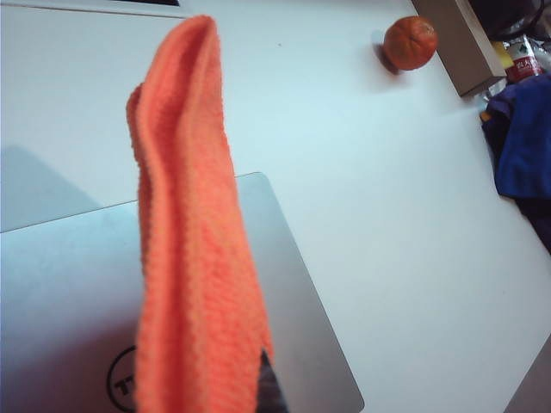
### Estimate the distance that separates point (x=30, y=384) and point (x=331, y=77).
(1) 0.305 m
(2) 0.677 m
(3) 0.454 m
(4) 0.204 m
(3) 0.454 m

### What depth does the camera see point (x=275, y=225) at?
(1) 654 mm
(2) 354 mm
(2) 354 mm

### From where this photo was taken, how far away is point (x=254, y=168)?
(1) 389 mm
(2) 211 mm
(1) 389 mm

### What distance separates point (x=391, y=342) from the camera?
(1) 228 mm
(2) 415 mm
(2) 415 mm

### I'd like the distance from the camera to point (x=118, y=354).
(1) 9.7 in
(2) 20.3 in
(1) 9.7 in

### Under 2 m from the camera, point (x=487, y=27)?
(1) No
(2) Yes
(2) Yes

